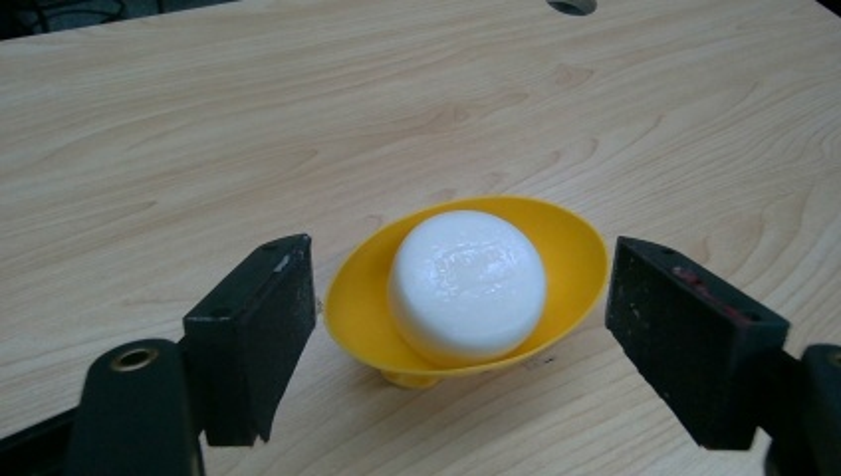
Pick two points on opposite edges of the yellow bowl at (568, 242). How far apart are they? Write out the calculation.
Real size ≈ 12.7 cm
Edges: (326, 323), (606, 250)
Size in the image = sqrt((606 - 326)^2 + (323 - 250)^2) = 289 px
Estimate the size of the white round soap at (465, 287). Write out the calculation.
Real size ≈ 6.2 cm
Edges: (389, 287), (544, 287)
Size in the image = 544 - 389 = 155 px
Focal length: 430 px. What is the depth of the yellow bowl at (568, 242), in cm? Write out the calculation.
Distance = focal length * real size / size in the image = 430 * 12.7 / 289 = 18.9 cm
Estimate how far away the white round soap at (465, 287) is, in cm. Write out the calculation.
Distance = focal length * real size / size in the image = 430 * 6.2 / 155 = 17.2 cm
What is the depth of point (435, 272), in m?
0.17
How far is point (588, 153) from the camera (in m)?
0.30
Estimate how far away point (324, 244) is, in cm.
24.4
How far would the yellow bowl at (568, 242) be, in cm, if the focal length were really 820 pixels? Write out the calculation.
Distance = focal length * real size / size in the image = 820 * 12.7 / 289 = 36.0 cm
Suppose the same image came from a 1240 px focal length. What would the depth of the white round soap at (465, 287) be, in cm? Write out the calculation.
Distance = focal length * real size / size in the image = 1240 * 6.2 / 155 = 49.6 cm
